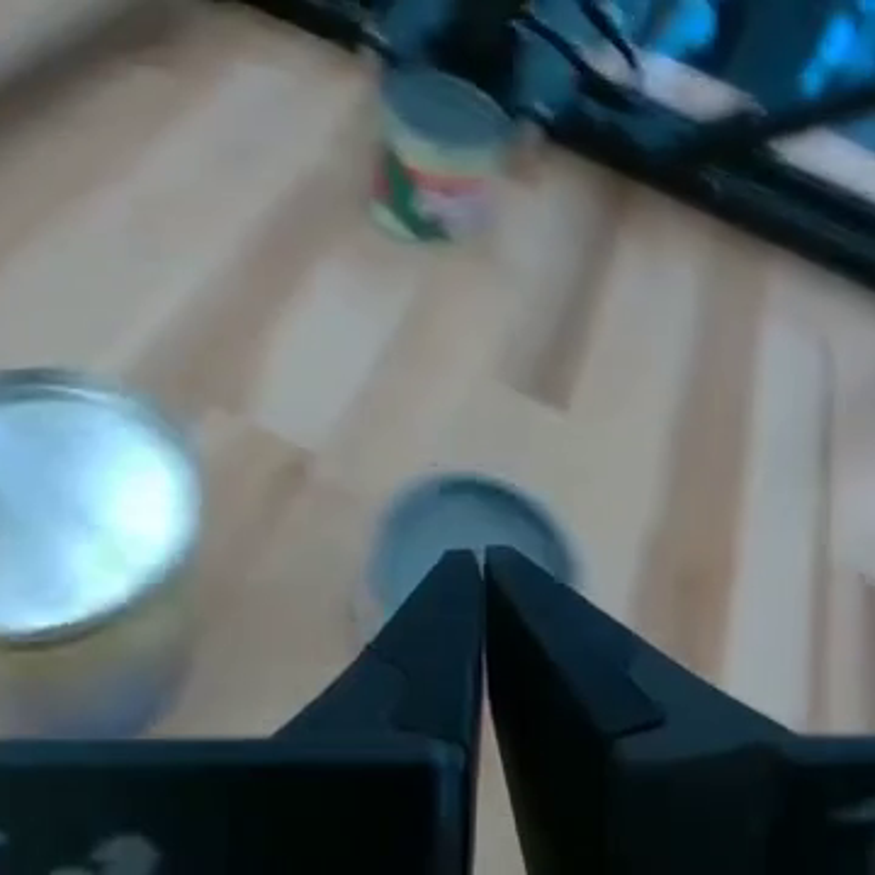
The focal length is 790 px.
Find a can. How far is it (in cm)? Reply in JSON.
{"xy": [443, 120], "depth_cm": 38.1}
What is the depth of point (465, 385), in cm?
35.6
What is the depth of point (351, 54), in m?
0.498
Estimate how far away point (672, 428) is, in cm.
37.5
